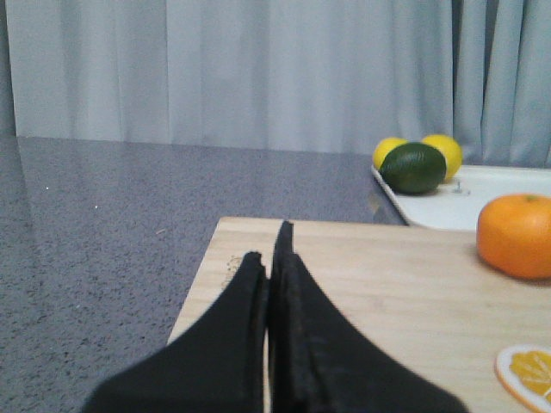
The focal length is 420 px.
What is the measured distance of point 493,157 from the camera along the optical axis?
2.593 ft

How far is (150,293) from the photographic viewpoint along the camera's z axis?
12.24 inches

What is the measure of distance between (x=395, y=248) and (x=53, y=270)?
0.281 m

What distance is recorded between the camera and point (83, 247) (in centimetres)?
37.7

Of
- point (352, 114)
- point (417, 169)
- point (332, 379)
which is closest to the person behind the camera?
point (332, 379)

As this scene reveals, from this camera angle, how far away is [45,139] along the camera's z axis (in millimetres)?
781

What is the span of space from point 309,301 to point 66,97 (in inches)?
31.48

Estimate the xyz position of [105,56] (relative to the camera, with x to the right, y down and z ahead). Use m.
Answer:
(-0.297, -0.228, 0.740)

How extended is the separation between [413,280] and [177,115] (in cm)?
57.1

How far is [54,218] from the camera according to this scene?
43.8cm

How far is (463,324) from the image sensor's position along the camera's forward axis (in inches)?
10.48

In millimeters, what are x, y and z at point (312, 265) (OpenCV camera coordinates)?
(29, 61, 329)

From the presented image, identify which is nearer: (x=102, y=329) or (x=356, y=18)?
(x=102, y=329)

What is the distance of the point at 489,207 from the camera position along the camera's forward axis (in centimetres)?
34.6

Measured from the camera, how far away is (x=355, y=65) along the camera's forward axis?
74.2 centimetres

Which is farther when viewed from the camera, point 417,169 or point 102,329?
point 417,169

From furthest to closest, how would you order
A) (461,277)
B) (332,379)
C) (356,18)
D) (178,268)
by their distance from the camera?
(356,18) > (178,268) > (461,277) > (332,379)

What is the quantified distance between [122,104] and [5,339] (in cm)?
57.5

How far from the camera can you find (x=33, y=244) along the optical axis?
1.241 feet

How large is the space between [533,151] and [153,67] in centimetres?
70.5

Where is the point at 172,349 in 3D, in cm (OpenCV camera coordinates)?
(-1.7, 2.7, 6.9)

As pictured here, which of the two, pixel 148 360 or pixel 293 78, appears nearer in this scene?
pixel 148 360

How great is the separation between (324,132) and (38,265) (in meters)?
0.546
